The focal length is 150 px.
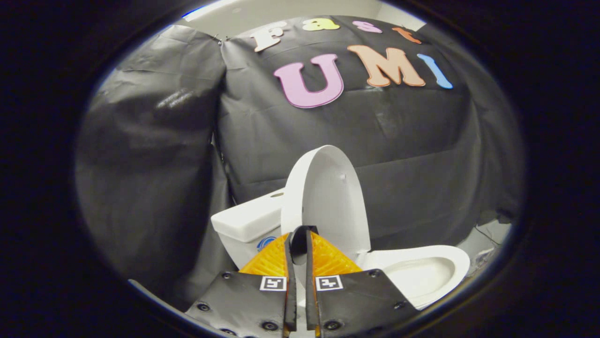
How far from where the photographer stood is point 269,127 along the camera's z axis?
0.640 m

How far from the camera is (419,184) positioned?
55.4 centimetres

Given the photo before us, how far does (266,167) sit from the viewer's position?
0.661 metres

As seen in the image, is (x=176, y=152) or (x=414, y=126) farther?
(x=414, y=126)

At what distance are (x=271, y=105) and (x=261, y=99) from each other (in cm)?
6.9

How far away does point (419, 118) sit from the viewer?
49.3 cm

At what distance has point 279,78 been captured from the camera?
585mm

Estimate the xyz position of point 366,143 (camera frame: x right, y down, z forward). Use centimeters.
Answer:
(26.1, -14.9, 57.7)

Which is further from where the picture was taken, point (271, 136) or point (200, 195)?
point (271, 136)

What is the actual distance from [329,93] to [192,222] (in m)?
0.781

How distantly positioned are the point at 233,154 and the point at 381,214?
74.6 centimetres

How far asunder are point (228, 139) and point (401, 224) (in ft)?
3.122

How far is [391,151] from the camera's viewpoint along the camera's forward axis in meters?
0.561

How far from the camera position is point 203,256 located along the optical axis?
0.372 metres

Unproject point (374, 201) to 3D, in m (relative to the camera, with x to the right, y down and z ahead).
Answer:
(0.312, 0.129, 0.606)

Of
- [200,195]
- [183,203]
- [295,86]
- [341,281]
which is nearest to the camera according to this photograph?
[341,281]

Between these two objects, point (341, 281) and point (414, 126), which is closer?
point (341, 281)

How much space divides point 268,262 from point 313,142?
1.909 ft

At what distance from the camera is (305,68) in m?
0.546

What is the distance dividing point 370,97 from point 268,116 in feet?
1.509

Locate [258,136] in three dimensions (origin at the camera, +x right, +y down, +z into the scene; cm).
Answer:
(-20.0, -19.9, 64.8)

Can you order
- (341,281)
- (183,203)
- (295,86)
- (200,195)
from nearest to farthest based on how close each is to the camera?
(341,281) → (183,203) → (200,195) → (295,86)

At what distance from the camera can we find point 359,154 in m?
0.592
